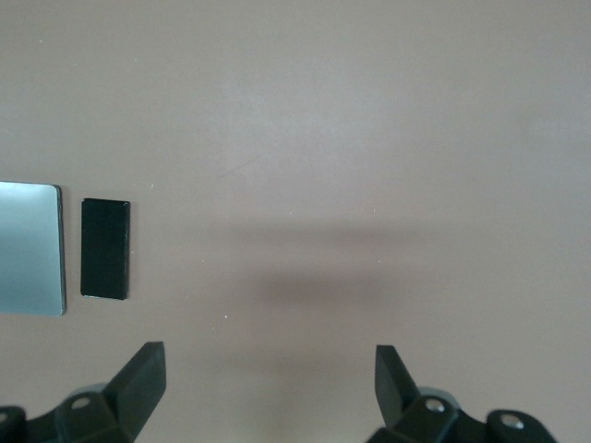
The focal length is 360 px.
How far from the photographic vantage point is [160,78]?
52.1 cm

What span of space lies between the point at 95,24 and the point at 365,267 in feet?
1.758

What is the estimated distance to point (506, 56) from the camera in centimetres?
50.6

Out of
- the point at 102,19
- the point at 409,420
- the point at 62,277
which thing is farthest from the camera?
the point at 62,277

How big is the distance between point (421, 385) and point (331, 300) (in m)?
0.210

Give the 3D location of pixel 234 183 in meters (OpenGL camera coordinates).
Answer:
(-0.096, 0.060, -0.542)

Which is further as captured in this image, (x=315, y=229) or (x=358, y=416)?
(x=358, y=416)

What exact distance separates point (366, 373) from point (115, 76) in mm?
602

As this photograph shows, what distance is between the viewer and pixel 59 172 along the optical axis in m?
0.545

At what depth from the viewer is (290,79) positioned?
518 mm

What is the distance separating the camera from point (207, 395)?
59.6 cm

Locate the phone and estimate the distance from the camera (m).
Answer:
[104,247], 0.553 m

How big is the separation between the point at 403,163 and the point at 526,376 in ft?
1.327

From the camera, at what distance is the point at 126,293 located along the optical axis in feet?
1.859

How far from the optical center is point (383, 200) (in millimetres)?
541

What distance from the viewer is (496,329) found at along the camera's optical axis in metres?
0.567

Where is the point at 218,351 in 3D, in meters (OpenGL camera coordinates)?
(-0.130, -0.210, -0.583)

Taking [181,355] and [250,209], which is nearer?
[250,209]
